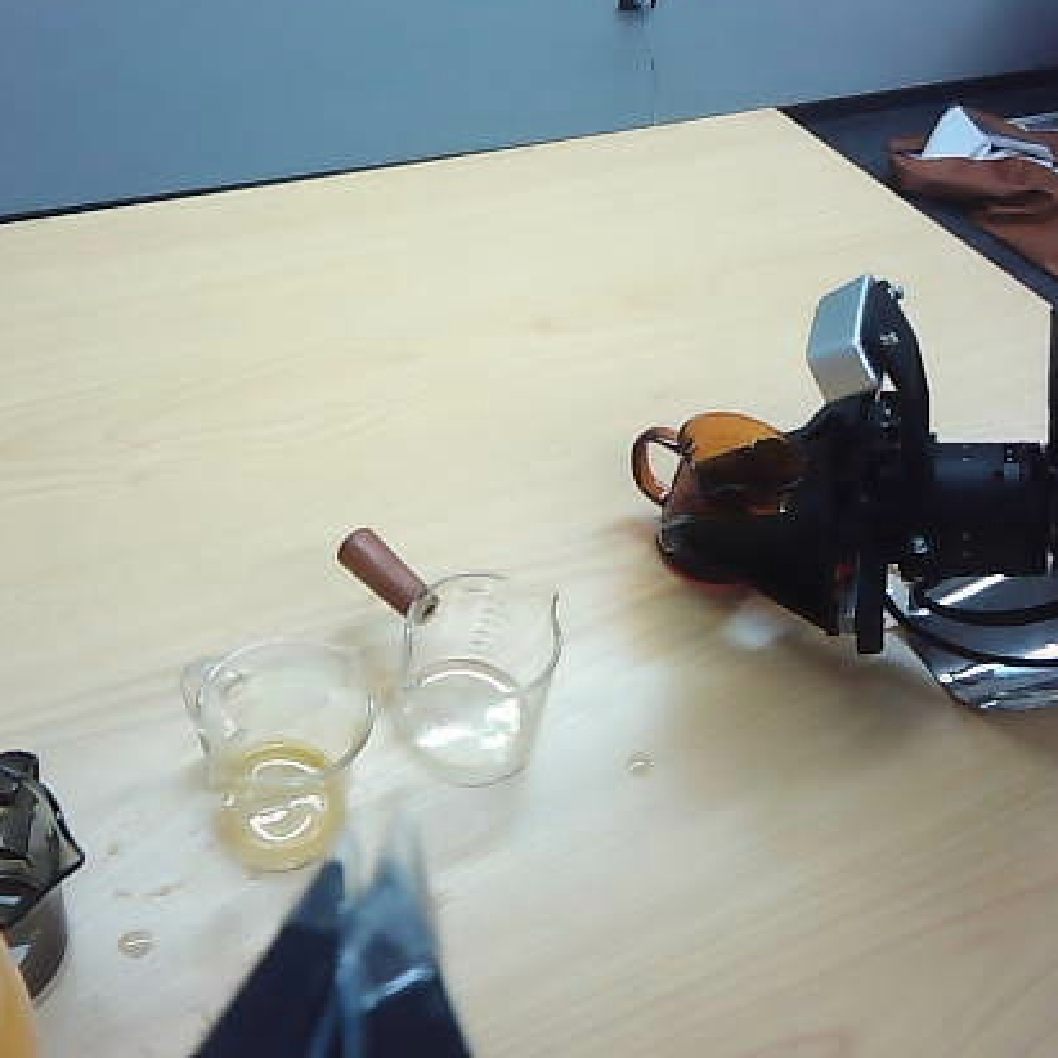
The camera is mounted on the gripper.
**Question:** I'm about to grab the cup @ (279, 709). How wide is it? Give it in cm.
**Answer:** 6.4 cm

